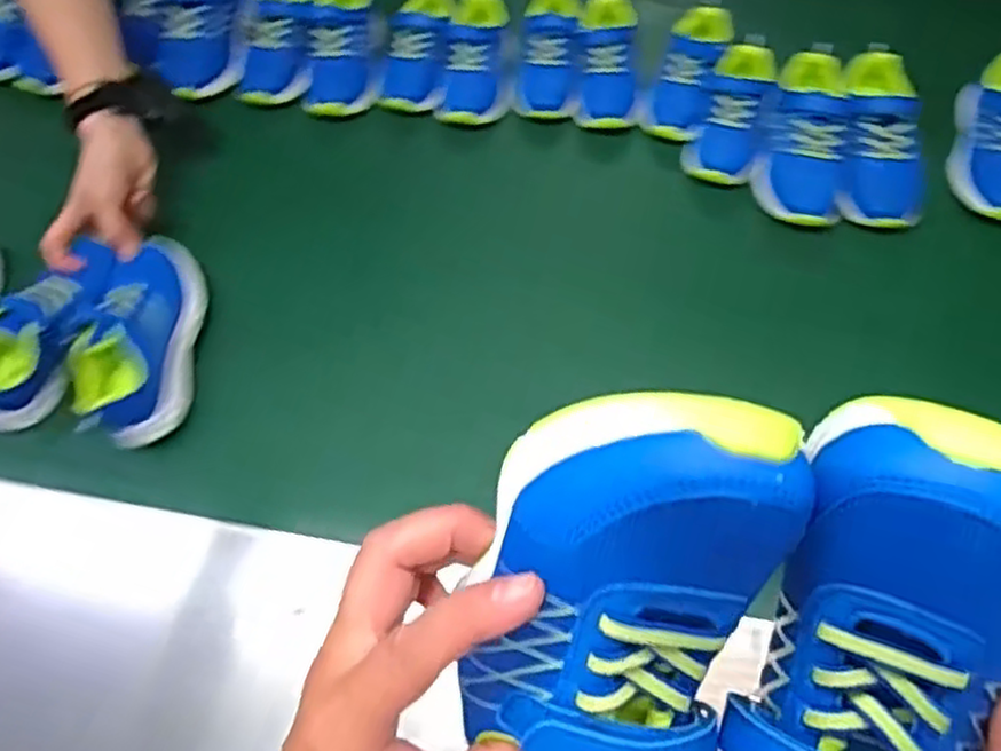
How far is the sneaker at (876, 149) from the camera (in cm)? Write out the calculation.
Edges: (888, 51), (880, 229)
Physical size parallel to the image plane: about 18.0 cm
Size in pixels = sqrt((888 - 880)^2 + (229 - 51)^2) = 178 px
Focal length: about 810 px
Depth = focal length * physical size / size in pixels = 810 * 18.0 / 178 = 81.9 cm
